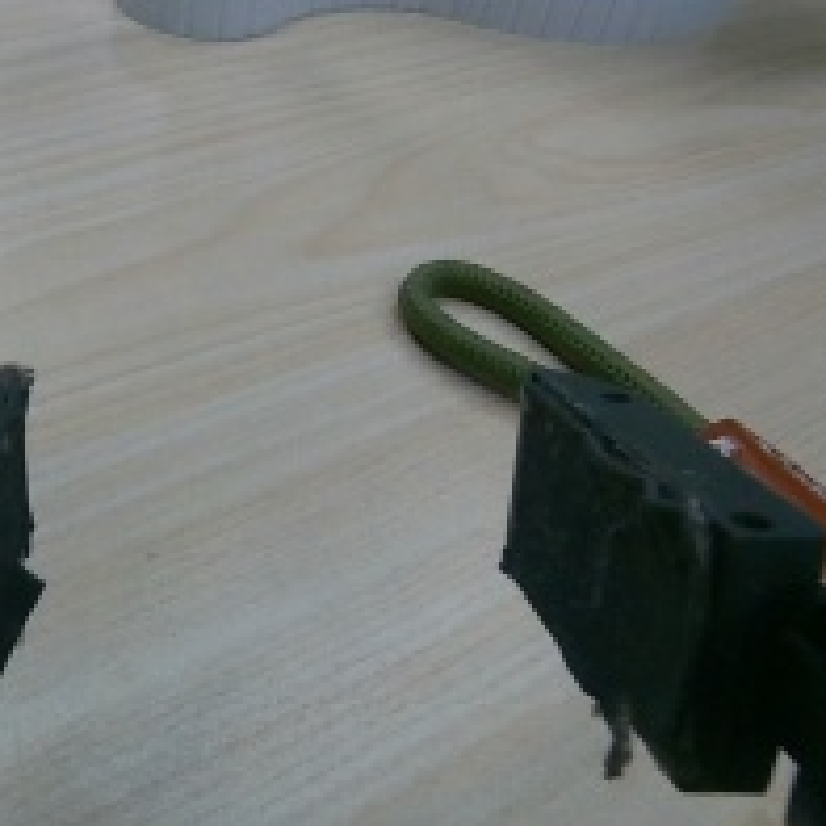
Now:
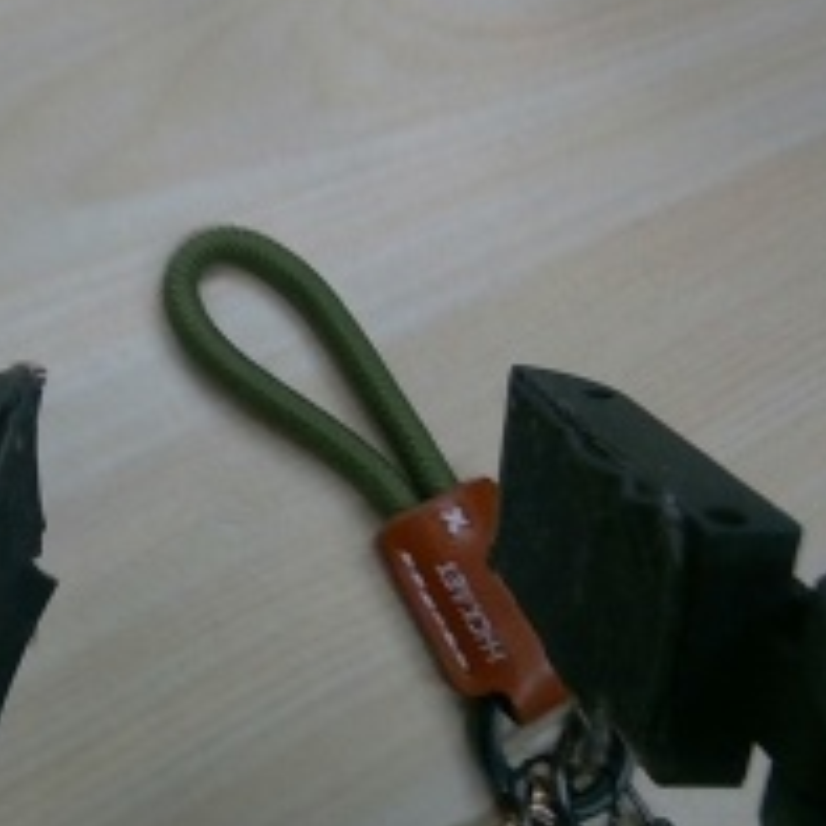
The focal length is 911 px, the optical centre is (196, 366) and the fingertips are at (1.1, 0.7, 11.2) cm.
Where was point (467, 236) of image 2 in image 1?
[650, 283]
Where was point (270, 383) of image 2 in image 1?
[521, 371]
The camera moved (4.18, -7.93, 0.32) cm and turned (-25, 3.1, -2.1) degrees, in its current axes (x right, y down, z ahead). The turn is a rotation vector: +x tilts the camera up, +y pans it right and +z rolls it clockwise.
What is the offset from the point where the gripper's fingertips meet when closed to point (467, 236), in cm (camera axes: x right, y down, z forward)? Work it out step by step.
Match in image 1: (650, 283)
Lens distortion: small
With the camera's turn undone = (650, 283) rotated by (25, -3.1, 2.1) degrees = (660, -136)
Shift in y = -136 - 236 = -372 px
Pixels from centre = -136 - 366 = -502 px
Depth = (focal length * move down - pixels from centre * move ahead) / shift = (911 * (-7.93) - (-502) * 0.32) / (-372) = (-7224.23 - (-160.64)) / (-372) = -7063.59 / (-372) = 19.0 cm
Right of the camera = (x - centre x) * depth / focal length = (467 - 196) * 19.0 / 911 = 5.7 cm
Down from the camera = (y - centre y) * depth / focal length = (236 - 366) * 19.0 / 911 = -2.7 cm
Offset = (right, down, depth) - fingertips = (5.7, -2.7, 19.0) - (1.1, 0.7, 11.2) = (4.6, -3.4, 7.8) cm
If I closed now, would that point be between the fingertips? no
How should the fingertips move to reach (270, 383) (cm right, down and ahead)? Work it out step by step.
Match in image 1: (521, 371)
Lens distortion: small
With the camera's turn undone = (521, 371) rotated by (25, -3.1, 2.1) degrees = (501, -36)
Shift in y = -36 - 383 = -419 px
Pixels from centre = -36 - 366 = -402 px
Depth = (focal length * move down - pixels from centre * move ahead) / shift = (911 * (-7.93) - (-402) * 0.32) / (-419) = (-7224.23 - (-128.64)) / (-419) = -7095.59 / (-419) = 16.9 cm
Right of the camera = (x - centre x) * depth / focal length = (270 - 196) * 16.9 / 911 = 1.4 cm
Down from the camera = (y - centre y) * depth / focal length = (383 - 366) * 16.9 / 911 = 0.3 cm
Offset = (right, down, depth) - fingertips = (1.4, 0.3, 16.9) - (1.1, 0.7, 11.2) = (0.3, -0.4, 5.7) cm
If I closed now, would that point be between the fingertips? no
